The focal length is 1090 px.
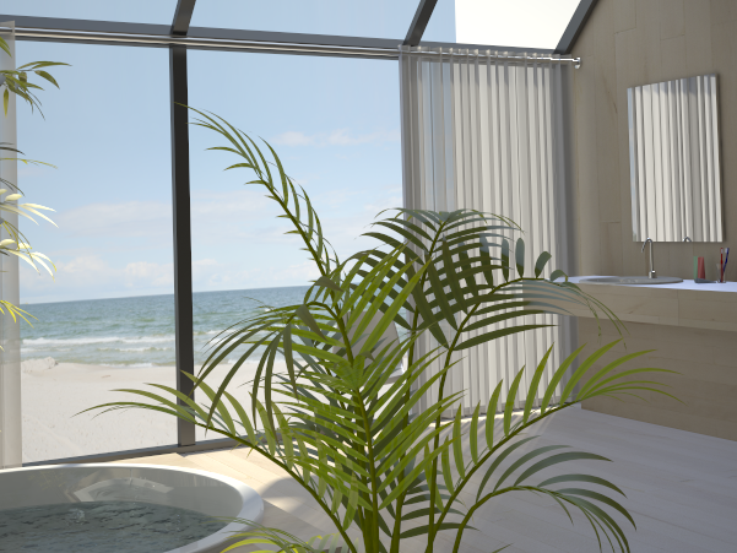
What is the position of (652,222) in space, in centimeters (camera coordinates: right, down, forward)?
(157, -30, 603)

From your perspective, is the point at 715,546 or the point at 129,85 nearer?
the point at 715,546

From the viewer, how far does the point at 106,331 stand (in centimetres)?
1554

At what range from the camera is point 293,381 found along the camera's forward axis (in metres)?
1.23

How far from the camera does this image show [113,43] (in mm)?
5265

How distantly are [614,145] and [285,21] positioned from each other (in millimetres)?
10640

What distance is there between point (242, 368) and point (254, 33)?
35.9ft

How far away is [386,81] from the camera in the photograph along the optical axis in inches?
648

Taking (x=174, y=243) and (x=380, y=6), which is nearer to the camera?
(x=174, y=243)

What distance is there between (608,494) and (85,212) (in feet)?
39.6

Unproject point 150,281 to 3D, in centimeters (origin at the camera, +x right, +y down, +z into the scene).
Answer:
(-316, 7, 1572)

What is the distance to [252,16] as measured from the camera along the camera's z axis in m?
16.0

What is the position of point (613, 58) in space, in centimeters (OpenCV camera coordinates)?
(142, -127, 625)

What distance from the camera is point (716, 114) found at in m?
5.58

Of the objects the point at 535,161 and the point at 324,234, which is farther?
the point at 324,234

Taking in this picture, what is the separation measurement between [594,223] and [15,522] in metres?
3.74

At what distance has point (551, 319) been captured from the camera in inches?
254

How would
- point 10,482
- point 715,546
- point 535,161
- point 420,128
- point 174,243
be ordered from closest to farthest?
point 715,546, point 10,482, point 174,243, point 420,128, point 535,161

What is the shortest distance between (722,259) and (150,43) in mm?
3120

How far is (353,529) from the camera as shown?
13.5ft

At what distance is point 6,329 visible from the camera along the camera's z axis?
4.98m

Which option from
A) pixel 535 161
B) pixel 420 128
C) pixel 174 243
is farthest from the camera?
pixel 535 161

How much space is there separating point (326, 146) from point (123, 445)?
207 inches
